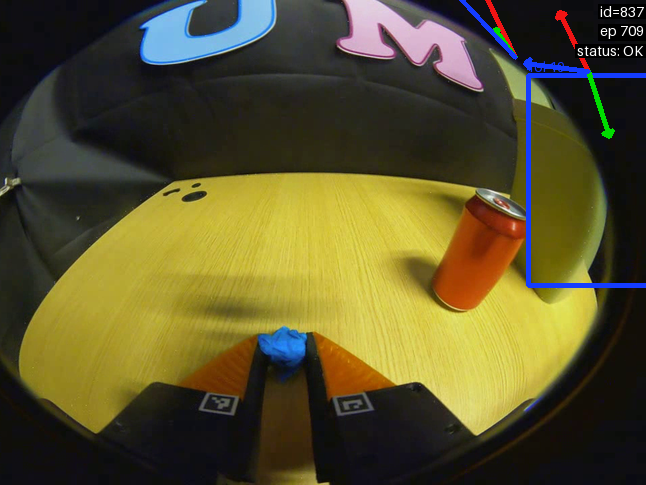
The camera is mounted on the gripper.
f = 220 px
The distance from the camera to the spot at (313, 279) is 21 centimetres.
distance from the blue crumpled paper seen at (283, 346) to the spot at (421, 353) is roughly 12 centimetres
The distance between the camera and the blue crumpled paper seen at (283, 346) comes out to 12 centimetres.
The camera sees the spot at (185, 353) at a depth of 12 centimetres.
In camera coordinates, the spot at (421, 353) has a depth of 14 centimetres.
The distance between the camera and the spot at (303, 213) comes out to 32 centimetres.
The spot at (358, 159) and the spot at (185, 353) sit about 48 centimetres from each other.
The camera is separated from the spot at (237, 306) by 17 centimetres.
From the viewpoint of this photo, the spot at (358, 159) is 44 centimetres away.
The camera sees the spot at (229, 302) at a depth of 17 centimetres.
